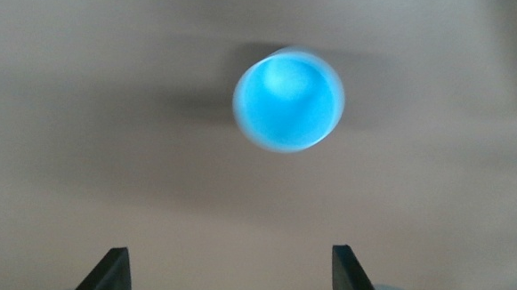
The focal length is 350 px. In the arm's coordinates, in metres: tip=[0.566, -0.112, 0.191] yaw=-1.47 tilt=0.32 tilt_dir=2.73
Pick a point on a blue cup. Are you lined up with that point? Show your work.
Blue cup: at (289, 96)
Going straight down, the gripper lands at: (266, 135)
Error right in the picture ≈ 0.016 m
Error up in the picture ≈ 0.016 m
Picture right, in the arm's axes = (cos(yaw), sin(yaw)) = (cos(-1.47), sin(-1.47)) = (0.101, -0.995)
Picture up, in the arm's axes = (-sin(yaw), cos(yaw)) = (0.995, 0.101)
Move = error right × picture right + error up × picture up = 0.016 × (0.101, -0.995) + 0.016 × (0.995, 0.101) = (0.018, -0.014) m
Target = tip + move = (0.566, -0.112) + (0.018, -0.014) = (0.584, -0.126) m
Distance to move = √(0.018² + (-0.014)²) = 0.023 m
Lined up (within 0.02 m)? 0.023 ≥ 0.02, so no
